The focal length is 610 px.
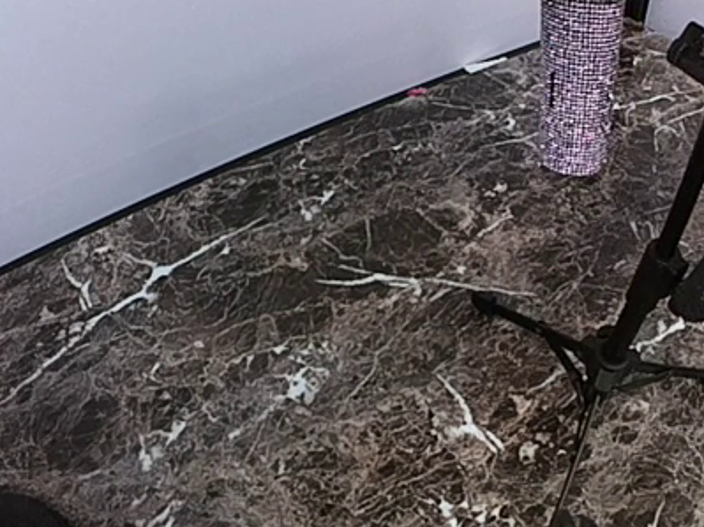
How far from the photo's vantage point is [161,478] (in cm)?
36.5

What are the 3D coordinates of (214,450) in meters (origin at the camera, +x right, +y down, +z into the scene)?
(-0.089, 0.123, 0.379)

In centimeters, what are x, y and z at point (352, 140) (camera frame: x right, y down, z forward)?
(0.0, -12.2, 59.4)

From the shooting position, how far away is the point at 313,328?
444 millimetres

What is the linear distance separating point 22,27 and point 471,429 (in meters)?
0.447

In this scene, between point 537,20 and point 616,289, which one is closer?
point 616,289

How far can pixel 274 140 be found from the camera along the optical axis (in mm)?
620

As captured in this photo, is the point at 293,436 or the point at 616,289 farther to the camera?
the point at 616,289

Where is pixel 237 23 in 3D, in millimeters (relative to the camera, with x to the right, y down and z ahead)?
(-103, -217, 513)

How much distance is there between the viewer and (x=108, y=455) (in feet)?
1.227

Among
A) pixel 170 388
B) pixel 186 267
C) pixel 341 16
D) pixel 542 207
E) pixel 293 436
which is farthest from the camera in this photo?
pixel 341 16

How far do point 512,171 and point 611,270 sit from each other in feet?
0.465

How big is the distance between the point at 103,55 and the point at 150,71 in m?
0.048

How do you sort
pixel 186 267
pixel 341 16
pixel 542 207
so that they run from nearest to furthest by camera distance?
pixel 186 267 < pixel 542 207 < pixel 341 16

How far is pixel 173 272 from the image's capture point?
48.3 centimetres

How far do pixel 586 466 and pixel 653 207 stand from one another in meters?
0.273

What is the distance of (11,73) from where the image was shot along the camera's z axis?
0.419m

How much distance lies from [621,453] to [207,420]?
27.9cm

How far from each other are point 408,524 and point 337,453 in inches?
2.57

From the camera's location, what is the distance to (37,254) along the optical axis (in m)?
0.511

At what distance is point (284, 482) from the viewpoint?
364mm

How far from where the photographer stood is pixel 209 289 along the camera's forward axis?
1.547ft

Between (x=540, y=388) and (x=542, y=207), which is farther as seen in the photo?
(x=542, y=207)
